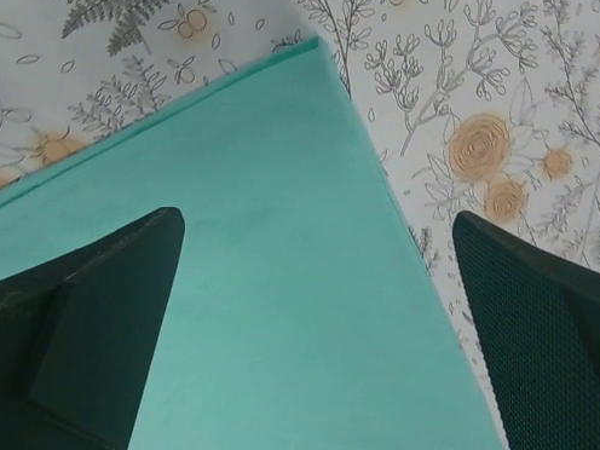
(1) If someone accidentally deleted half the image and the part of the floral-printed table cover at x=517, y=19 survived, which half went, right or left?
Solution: left
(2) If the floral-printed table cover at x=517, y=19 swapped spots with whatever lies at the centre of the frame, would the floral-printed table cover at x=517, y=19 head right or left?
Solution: left
